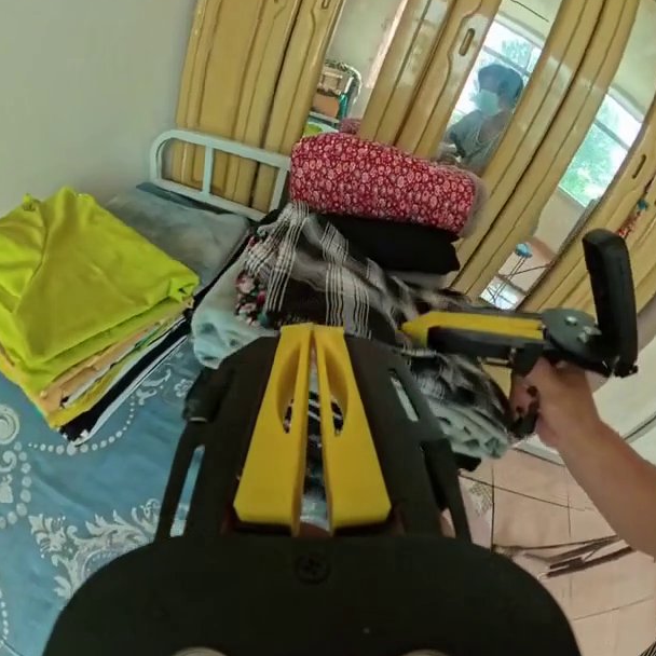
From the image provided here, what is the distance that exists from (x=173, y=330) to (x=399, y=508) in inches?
34.85

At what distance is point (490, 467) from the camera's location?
193.5 centimetres

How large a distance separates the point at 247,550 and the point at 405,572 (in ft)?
0.100

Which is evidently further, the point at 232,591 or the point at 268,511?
the point at 268,511

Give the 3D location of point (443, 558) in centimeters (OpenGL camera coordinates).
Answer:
(2.3, -4.5, -4.7)

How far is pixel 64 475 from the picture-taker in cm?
46.4

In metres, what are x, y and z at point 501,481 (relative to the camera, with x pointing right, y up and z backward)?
(1.311, -1.129, -1.886)

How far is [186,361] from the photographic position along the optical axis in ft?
2.632

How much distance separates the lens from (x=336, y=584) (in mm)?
43

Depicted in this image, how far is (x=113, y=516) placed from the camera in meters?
0.467

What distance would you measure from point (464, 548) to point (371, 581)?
0.021 metres

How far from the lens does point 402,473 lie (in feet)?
0.228

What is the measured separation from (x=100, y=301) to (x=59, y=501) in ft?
1.499

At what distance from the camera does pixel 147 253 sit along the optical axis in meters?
0.698

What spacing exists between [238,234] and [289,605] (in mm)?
1239

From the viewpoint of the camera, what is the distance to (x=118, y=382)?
0.656 metres

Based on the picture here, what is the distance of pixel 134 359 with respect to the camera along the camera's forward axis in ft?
2.271

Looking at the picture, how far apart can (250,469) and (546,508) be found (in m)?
2.916

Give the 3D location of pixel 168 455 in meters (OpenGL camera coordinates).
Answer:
(-0.369, -0.296, -0.608)
